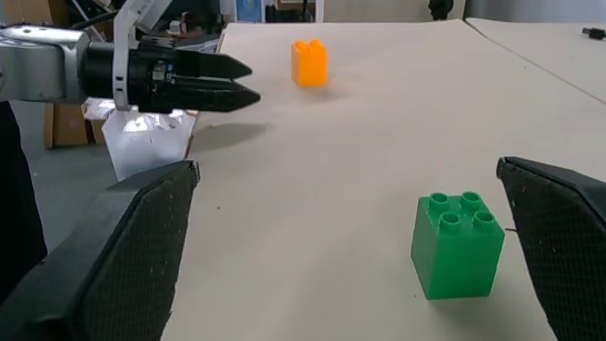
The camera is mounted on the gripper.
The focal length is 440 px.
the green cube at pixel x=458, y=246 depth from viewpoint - 19.5 cm
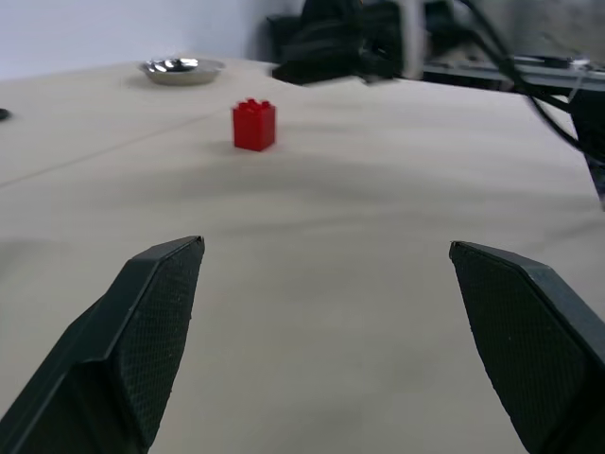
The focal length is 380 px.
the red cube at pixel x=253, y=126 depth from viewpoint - 35.5 cm
